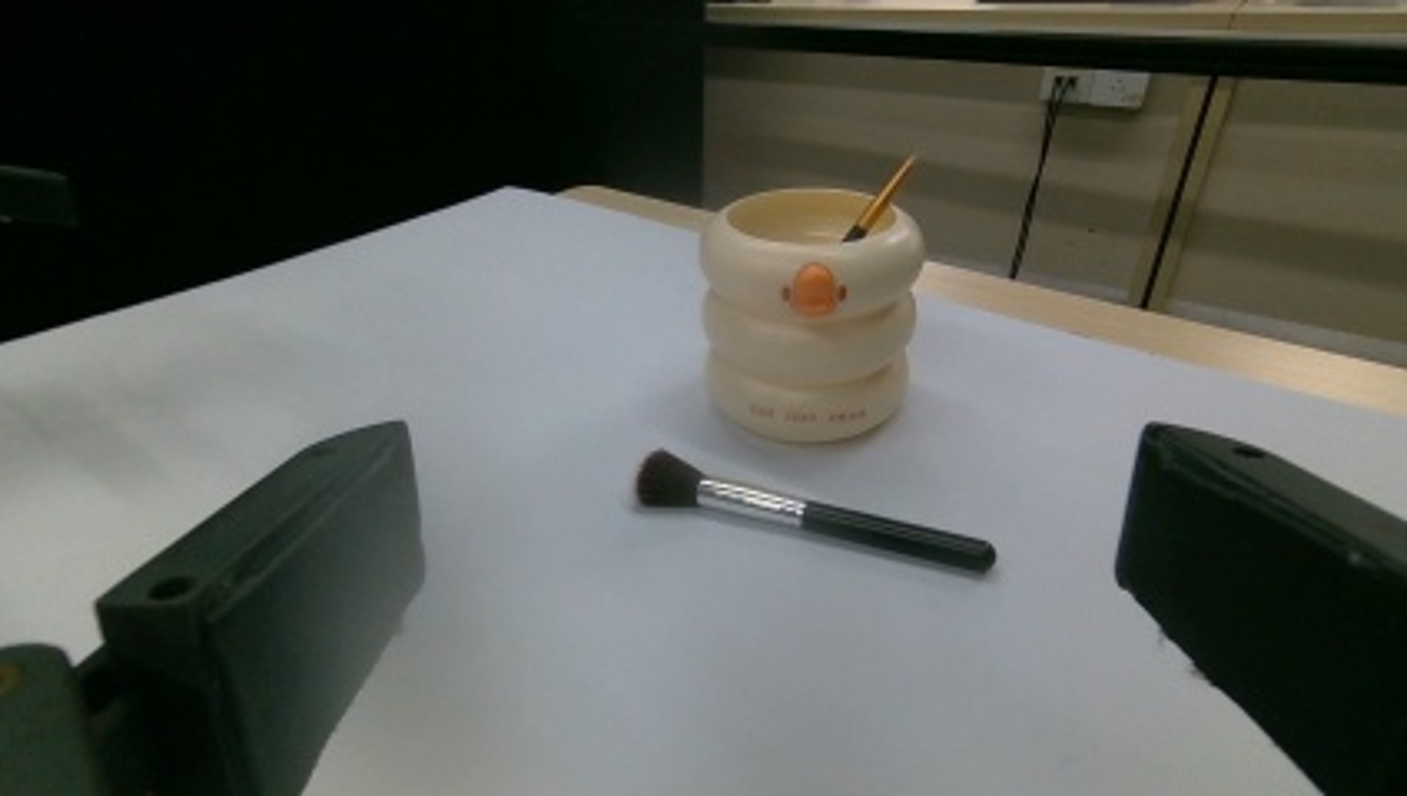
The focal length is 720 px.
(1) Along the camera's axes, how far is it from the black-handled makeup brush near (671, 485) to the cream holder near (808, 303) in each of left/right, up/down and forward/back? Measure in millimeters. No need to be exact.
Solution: 56 mm right, 76 mm up, 14 mm back
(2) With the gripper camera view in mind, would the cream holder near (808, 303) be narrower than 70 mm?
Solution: No
